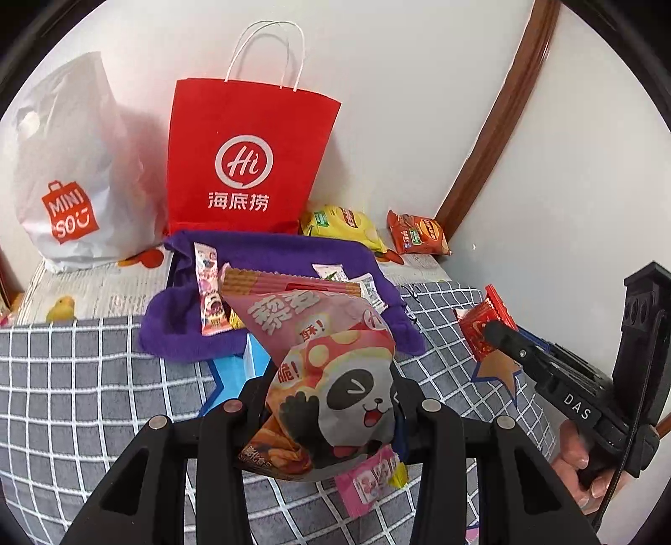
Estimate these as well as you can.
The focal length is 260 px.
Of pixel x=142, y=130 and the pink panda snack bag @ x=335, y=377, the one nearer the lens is the pink panda snack bag @ x=335, y=377.
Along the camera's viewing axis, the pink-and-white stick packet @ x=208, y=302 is 289 mm out.
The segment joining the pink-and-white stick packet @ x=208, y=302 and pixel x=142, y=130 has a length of 315 mm.
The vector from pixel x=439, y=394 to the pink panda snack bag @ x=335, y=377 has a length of 320 mm.
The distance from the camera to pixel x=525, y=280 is 502 mm.
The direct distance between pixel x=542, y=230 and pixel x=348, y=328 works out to 630 mm.
